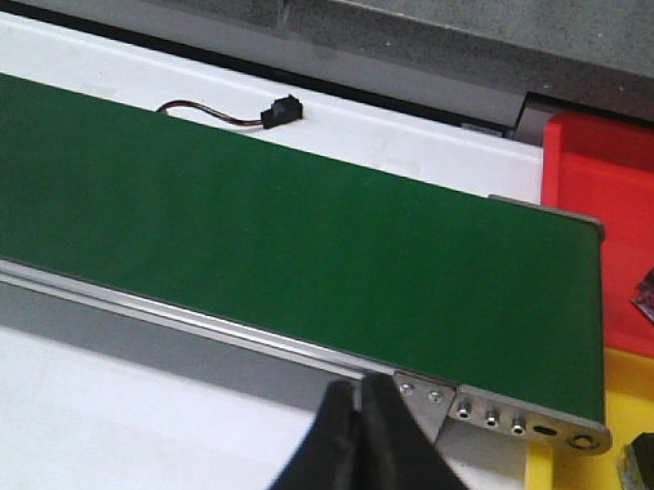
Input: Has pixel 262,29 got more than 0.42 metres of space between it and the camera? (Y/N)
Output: Y
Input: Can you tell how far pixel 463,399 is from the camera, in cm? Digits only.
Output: 32.5
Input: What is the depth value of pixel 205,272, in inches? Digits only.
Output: 14.1
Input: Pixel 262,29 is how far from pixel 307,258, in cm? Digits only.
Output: 29.6
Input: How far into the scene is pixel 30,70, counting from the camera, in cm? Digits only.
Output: 59.0
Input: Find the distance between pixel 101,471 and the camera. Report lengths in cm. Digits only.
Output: 35.1
